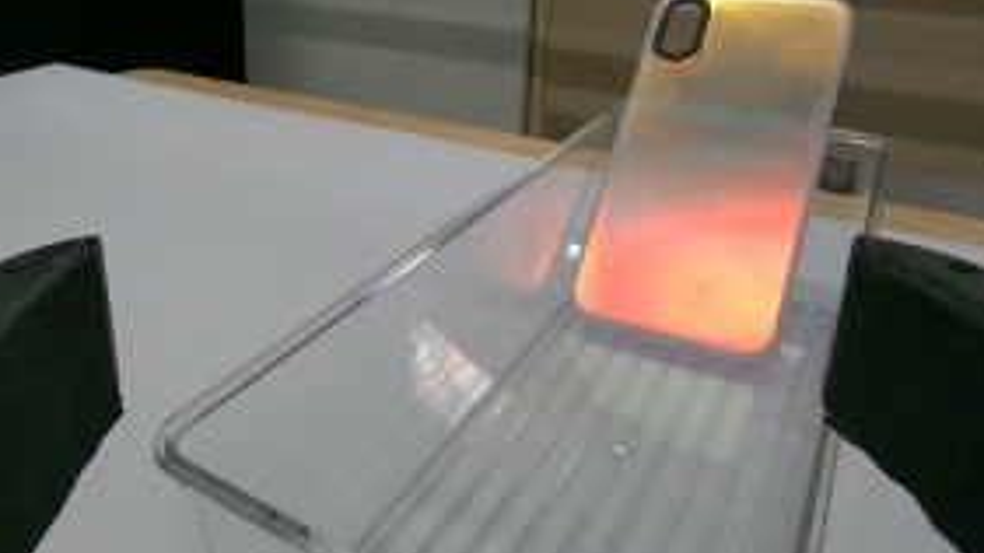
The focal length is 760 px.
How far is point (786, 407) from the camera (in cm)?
24.5
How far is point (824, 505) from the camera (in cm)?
11.2
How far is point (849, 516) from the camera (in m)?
0.202
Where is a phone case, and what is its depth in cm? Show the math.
Location: (726, 124)
Endpoints: (616, 131), (812, 184)
Size in pixels = √((812 - 616)² + (184 - 131)²) = 203 px
Physical size ≈ 7.2 cm
Distance from the camera = focal length · physical size / size in pixels = 760 · 7.2 / 203 = 27.0 cm
